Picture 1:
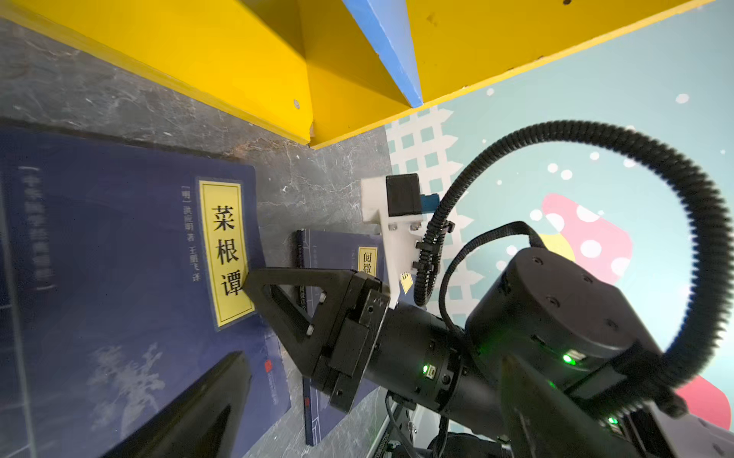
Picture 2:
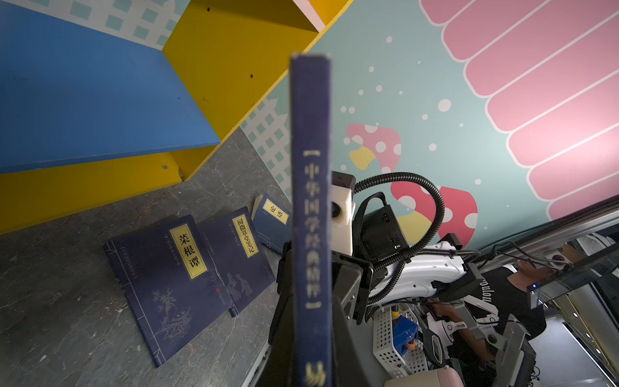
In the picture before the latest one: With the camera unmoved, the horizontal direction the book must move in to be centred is right.
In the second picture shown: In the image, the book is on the left.
